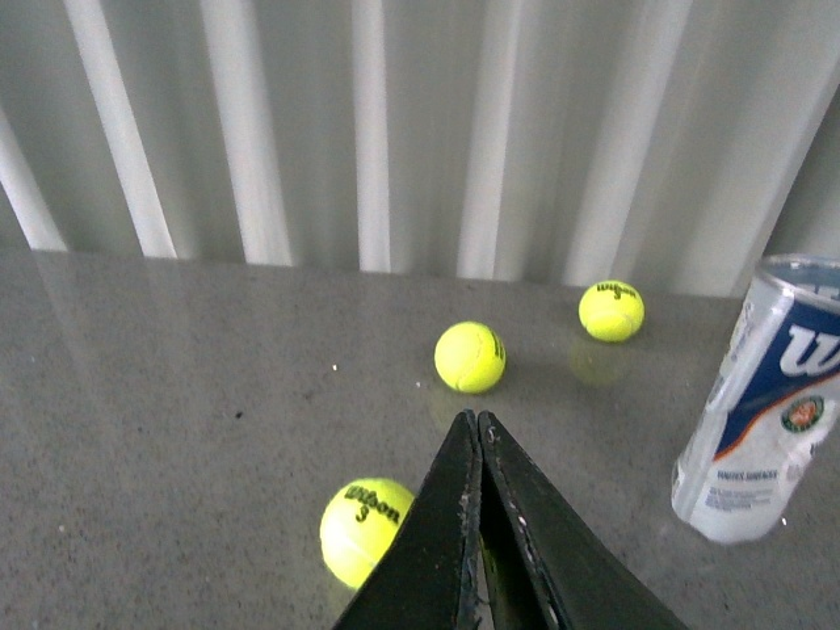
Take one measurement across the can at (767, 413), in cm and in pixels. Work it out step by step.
Real size ≈ 20.7 cm
Edge pixels: (715, 539), (831, 259)
Apparent size = sqrt((831 - 715)^2 + (539 - 259)^2) = 303 px
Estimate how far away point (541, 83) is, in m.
0.560
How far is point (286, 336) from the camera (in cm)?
56.9
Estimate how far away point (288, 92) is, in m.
0.586
